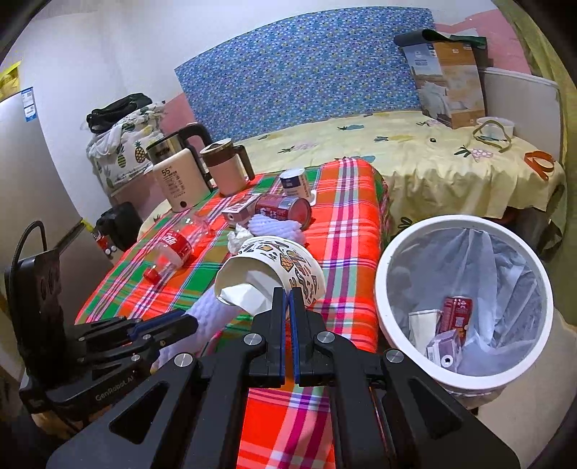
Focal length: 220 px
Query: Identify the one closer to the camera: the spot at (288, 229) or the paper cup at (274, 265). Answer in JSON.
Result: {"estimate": "paper cup at (274, 265)"}
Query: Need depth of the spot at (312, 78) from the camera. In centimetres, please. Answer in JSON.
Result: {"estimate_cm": 117.6}
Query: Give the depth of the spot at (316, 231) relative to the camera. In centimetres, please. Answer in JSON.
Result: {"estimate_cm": 32.4}
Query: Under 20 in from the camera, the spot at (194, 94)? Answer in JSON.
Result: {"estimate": false}
